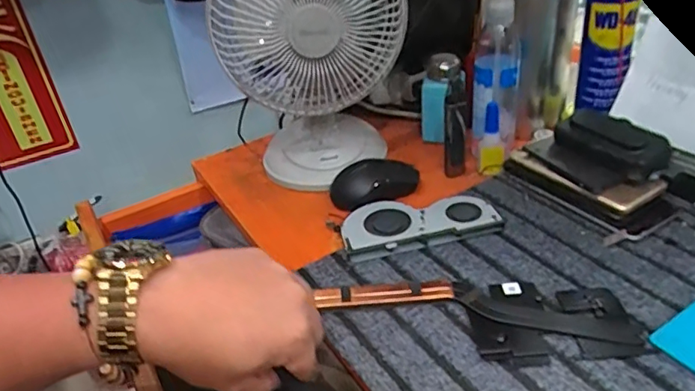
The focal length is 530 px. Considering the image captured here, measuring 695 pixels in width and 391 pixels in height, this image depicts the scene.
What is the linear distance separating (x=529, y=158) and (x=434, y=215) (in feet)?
0.425

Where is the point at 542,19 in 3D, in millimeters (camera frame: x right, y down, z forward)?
(229, -206, 621)

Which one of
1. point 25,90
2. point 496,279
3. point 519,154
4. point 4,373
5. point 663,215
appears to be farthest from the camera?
point 25,90

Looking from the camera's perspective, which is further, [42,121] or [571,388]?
[42,121]

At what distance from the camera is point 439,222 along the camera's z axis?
1.716 feet

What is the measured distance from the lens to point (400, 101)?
0.828 m

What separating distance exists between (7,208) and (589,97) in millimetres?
1189

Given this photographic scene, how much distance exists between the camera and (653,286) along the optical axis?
43.8 centimetres

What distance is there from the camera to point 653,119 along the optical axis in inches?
20.97

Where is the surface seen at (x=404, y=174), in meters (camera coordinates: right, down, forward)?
(0.064, -0.023, 0.594)

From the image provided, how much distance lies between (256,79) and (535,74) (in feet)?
1.114

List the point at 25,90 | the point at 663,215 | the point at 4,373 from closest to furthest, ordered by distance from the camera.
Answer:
the point at 4,373 → the point at 663,215 → the point at 25,90

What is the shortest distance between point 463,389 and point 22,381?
0.909 feet

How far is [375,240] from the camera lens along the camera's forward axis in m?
0.518

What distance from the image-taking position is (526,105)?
26.41 inches

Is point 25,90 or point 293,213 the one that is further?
point 25,90

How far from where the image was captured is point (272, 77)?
0.578 metres

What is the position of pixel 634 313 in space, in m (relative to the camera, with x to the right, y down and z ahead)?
(0.225, 0.092, 0.415)

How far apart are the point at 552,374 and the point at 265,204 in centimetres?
35.7

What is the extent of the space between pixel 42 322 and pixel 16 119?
1.128 m

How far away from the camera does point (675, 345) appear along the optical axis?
1.248ft

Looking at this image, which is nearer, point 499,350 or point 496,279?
point 499,350

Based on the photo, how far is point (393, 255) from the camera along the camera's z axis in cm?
49.7
